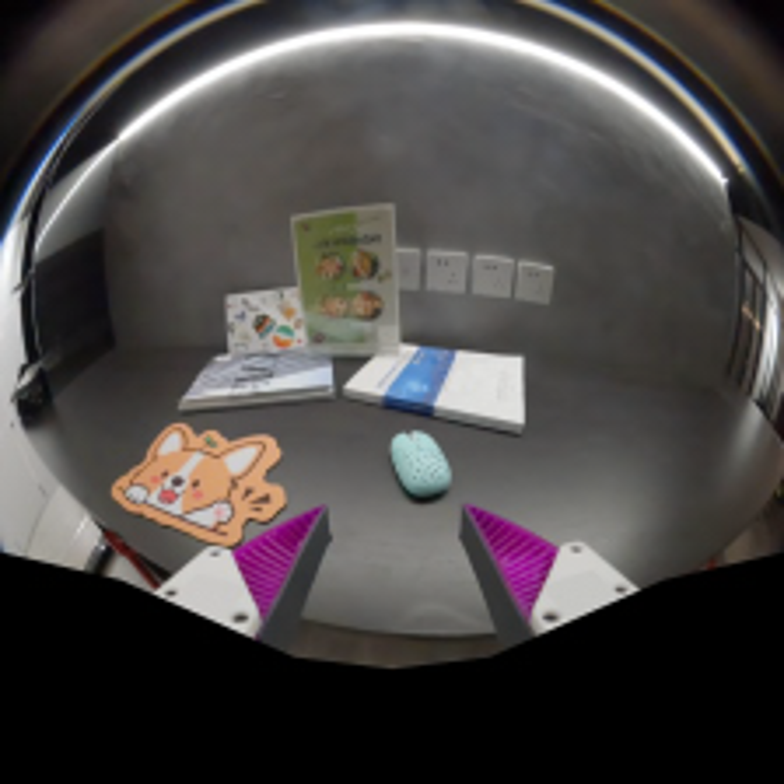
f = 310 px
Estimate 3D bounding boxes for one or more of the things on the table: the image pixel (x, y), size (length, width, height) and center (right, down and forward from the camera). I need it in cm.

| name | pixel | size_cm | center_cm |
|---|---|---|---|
| light blue computer mouse | [421, 467] | [8.1, 5.4, 3.8] | [3.1, 9.0, 35.6] |

